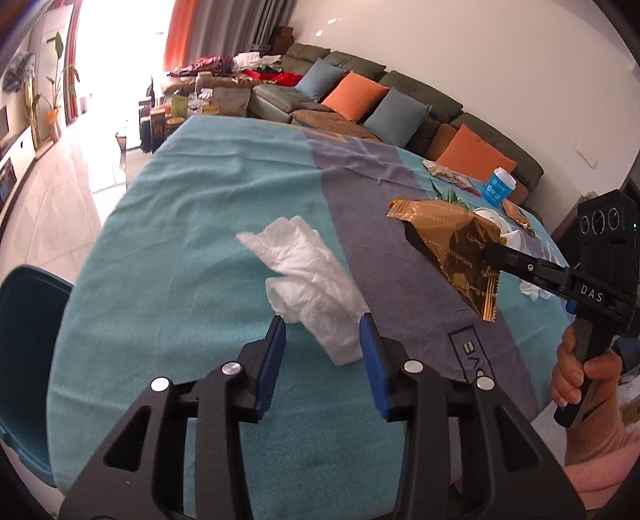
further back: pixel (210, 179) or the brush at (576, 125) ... brush not found
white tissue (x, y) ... (308, 282)
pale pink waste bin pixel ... no pale pink waste bin visible
